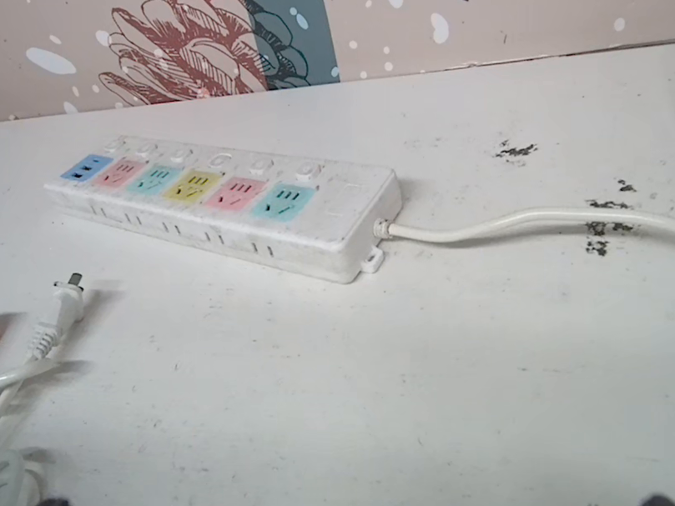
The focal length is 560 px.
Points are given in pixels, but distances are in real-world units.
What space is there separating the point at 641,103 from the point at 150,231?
37.4cm

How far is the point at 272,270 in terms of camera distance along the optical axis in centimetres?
36.9

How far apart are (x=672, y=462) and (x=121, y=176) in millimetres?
406

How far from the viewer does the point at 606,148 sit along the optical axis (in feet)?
1.223

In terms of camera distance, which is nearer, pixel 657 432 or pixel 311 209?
pixel 657 432

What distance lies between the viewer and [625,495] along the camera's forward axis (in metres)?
0.217

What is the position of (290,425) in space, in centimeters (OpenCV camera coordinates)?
(-2.1, 7.5, 27.3)

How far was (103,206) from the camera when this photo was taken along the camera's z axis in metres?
0.443

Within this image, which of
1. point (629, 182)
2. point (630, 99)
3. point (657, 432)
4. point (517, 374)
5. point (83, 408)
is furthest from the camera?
point (630, 99)

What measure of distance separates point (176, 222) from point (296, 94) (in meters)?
0.219

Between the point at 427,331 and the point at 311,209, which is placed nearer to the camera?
the point at 427,331

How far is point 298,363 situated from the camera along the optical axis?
0.301m

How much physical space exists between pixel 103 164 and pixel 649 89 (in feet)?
1.447

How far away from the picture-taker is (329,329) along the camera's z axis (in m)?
0.314

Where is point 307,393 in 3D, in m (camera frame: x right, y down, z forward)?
(-0.014, 0.064, 0.284)

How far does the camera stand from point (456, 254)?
1.099 ft

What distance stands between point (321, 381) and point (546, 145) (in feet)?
0.754

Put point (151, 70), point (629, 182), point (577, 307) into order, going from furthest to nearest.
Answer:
point (151, 70) > point (629, 182) > point (577, 307)

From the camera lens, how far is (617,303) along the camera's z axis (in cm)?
27.9

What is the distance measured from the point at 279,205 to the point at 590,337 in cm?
19.6

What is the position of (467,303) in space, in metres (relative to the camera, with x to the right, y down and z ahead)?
(0.070, 0.025, 0.303)

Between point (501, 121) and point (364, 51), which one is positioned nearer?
point (501, 121)

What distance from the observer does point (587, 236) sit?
31.8 centimetres
